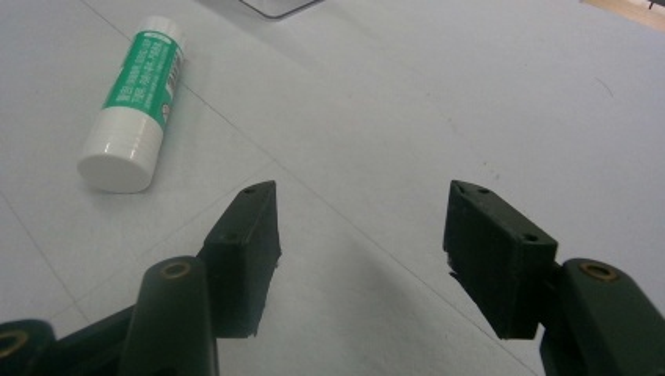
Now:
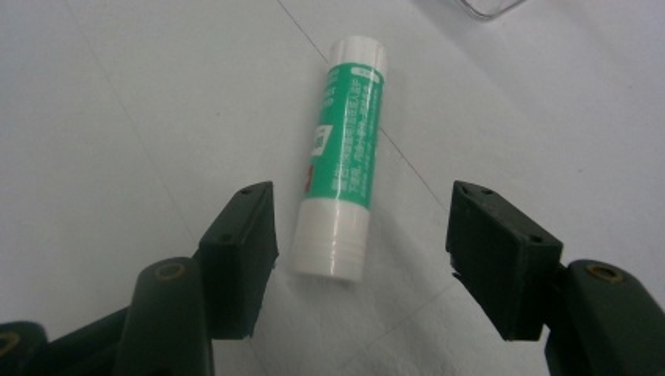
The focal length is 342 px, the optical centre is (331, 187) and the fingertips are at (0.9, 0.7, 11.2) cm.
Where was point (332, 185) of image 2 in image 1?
[116, 99]
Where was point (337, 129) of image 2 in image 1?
[128, 67]
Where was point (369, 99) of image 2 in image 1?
[159, 51]
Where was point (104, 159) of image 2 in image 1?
out of view
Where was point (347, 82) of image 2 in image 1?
[140, 41]
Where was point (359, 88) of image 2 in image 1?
[150, 43]
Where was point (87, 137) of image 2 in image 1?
out of view
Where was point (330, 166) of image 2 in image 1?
[117, 89]
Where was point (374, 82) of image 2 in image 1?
[165, 42]
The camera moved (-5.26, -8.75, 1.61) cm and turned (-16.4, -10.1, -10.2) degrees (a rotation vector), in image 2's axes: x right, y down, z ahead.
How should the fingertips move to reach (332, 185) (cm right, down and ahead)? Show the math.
Match in image 1: (116, 99)
Lens distortion: small
Without the rotation = (116, 99) rotated by (16.4, 10.1, 10.2) degrees = (198, -38)
Parallax in y = -38 - 185 = -223 px
Pixels from centre = -38 - 187 = -225 px
Depth = (focal length * move down - pixels from centre * move ahead) / parallax = (342 * (-8.75) - (-225) * 1.61) / (-223) = (-2992.5 - (-362.25)) / (-223) = -2630.25 / (-223) = 11.8 cm
Right of the camera = (x - centre x) * depth / focal length = (332 - 331) * 11.8 / 342 = 0.0 cm
Down from the camera = (y - centre y) * depth / focal length = (185 - 187) * 11.8 / 342 = -0.1 cm
From the fingertips = (right, down, depth) - fingertips = (0.0, -0.1, 11.8) - (0.9, 0.7, 11.2) = (-0.9, -0.8, 0.6) cm
Would closing now pinch that exact spot? maybe
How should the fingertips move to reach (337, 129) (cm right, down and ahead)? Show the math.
Match in image 1: (128, 67)
Lens distortion: small
Without the rotation = (128, 67) rotated by (16.4, 10.1, 10.2) degrees = (211, -76)
Parallax in y = -76 - 129 = -205 px
Pixels from centre = -76 - 187 = -263 px
Depth = (focal length * move down - pixels from centre * move ahead) / parallax = (342 * (-8.75) - (-263) * 1.61) / (-205) = (-2992.5 - (-423.43)) / (-205) = -2569.07 / (-205) = 12.5 cm
Right of the camera = (x - centre x) * depth / focal length = (337 - 331) * 12.5 / 342 = 0.2 cm
Down from the camera = (y - centre y) * depth / focal length = (129 - 187) * 12.5 / 342 = -2.1 cm
From the fingertips = (right, down, depth) - fingertips = (0.2, -2.1, 12.5) - (0.9, 0.7, 11.2) = (-0.7, -2.8, 1.3) cm
Would closing now pinch that exact spot? no
